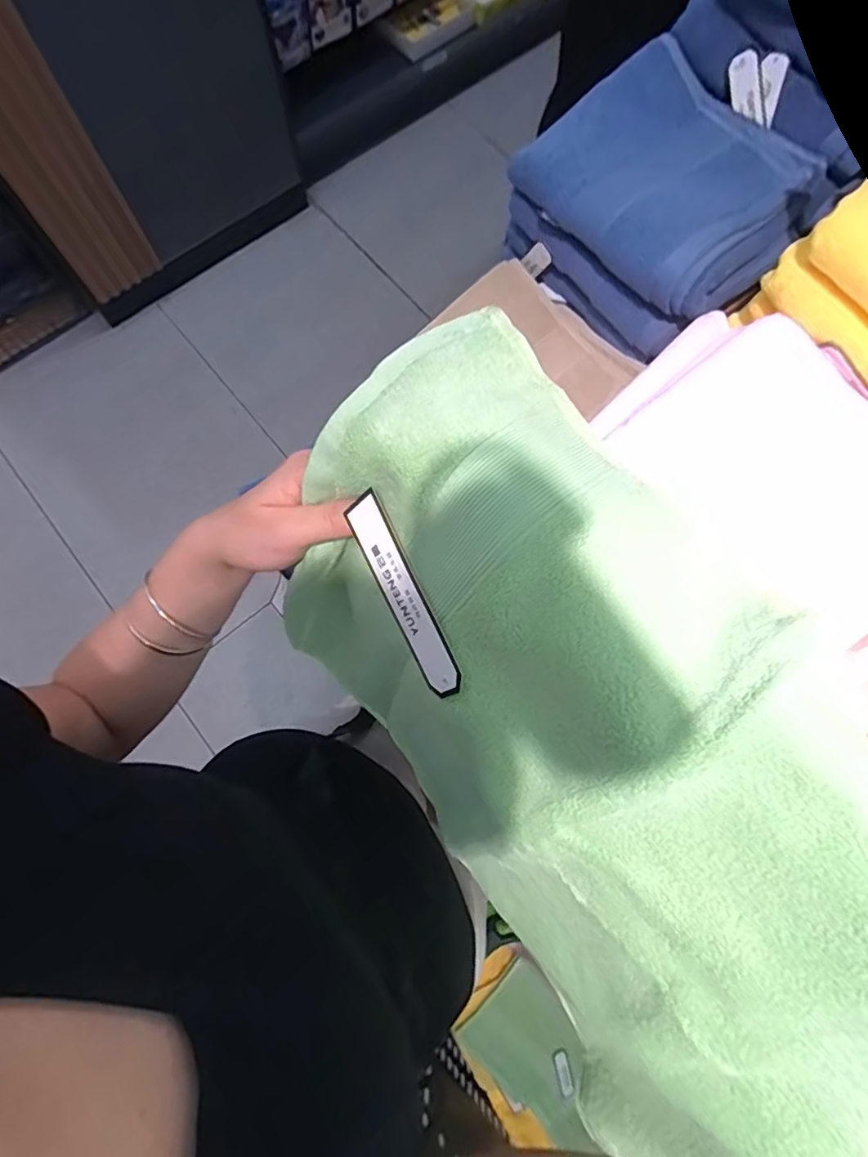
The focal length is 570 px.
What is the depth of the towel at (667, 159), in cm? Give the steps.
Edges: (580, 100), (774, 264)
True size ≈ 20.8 cm
Size in pixels = √((774 − 580)² + (264 − 100)²) = 254 px
Depth = focal length × true size / size in pixels = 570 × 20.8 / 254 = 46.7 cm
